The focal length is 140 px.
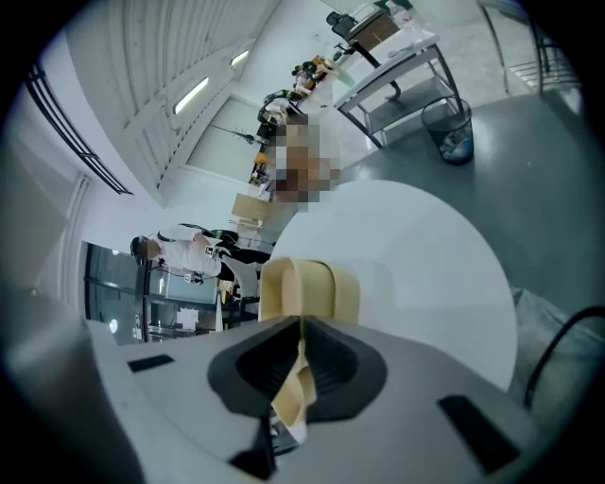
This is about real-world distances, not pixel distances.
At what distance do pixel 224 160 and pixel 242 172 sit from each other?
0.616m

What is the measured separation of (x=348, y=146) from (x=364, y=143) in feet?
0.908

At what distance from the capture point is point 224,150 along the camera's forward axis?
10.701 ft

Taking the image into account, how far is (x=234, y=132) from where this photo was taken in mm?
3365

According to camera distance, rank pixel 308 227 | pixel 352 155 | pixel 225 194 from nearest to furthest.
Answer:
1. pixel 308 227
2. pixel 352 155
3. pixel 225 194

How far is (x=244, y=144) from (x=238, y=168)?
0.925m

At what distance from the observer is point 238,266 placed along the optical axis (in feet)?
3.221

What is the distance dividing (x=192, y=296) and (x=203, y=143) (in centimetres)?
404.1

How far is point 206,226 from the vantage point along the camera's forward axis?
9.459 feet

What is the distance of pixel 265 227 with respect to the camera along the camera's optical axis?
299.9 cm

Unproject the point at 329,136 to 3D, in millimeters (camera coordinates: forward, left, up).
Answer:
(2048, -431, 1809)

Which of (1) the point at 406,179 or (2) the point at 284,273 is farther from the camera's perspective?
(1) the point at 406,179

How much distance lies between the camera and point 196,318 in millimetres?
2755

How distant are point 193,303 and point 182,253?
2694mm

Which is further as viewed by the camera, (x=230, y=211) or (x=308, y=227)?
(x=230, y=211)

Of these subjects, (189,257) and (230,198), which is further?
(230,198)

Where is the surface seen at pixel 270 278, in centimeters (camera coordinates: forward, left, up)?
(24.3, 5.8, -6.0)

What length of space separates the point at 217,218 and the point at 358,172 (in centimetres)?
317.4

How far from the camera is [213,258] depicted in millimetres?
964

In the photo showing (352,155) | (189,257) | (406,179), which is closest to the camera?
(406,179)

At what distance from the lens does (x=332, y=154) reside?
1.876m

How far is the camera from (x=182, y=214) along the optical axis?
8.569ft

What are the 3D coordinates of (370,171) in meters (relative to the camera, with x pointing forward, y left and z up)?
(0.961, -0.504, 0.552)
